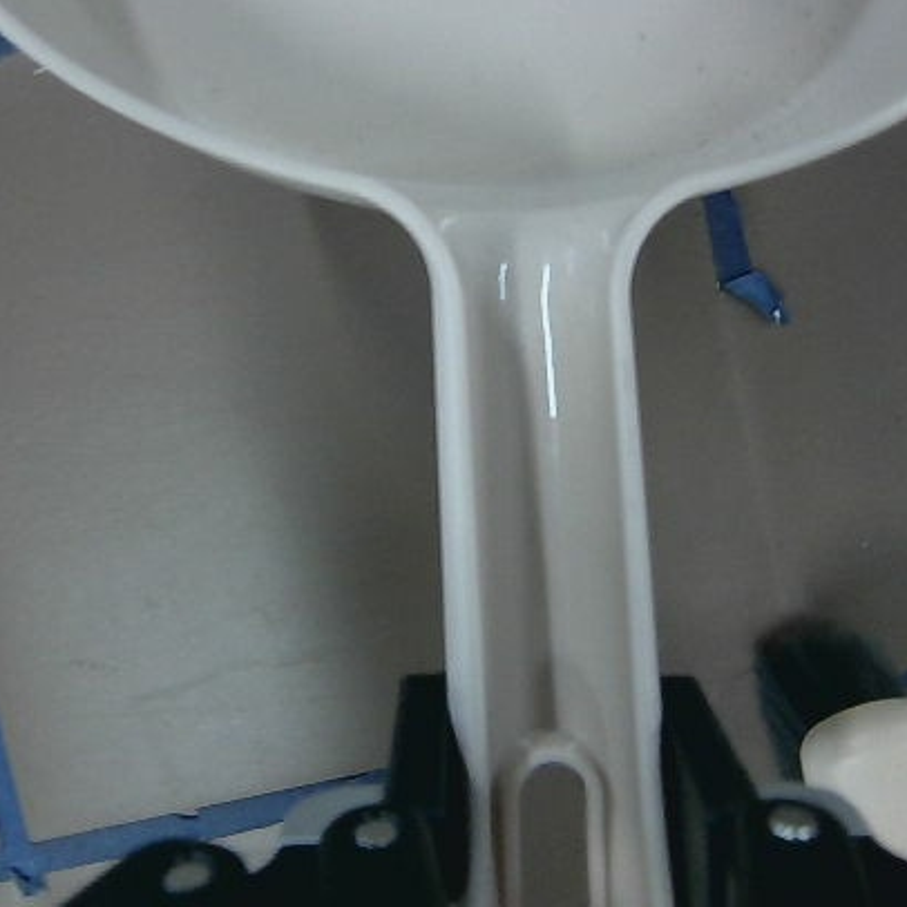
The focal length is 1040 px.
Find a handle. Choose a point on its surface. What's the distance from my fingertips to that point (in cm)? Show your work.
Where the fingertips would meet: pixel (548, 746), depth: about 16.0 cm
Handle: pixel (548, 615), depth: about 15.6 cm
Ahead = object depth - fingertip depth = 15.6 - 16.0 = -0.4 cm
Right of the fingertips: about 0.0 cm
Down from the fingertips: about -2.1 cm
Straight-line distance = sqrt(ahead^2 + right^2 + down^2) = sqrt((-0.4)^2 + 0.0^2 + (-2.1)^2) = 2.1 cm
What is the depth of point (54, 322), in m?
0.305
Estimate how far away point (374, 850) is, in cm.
10.9
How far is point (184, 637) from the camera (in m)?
0.309
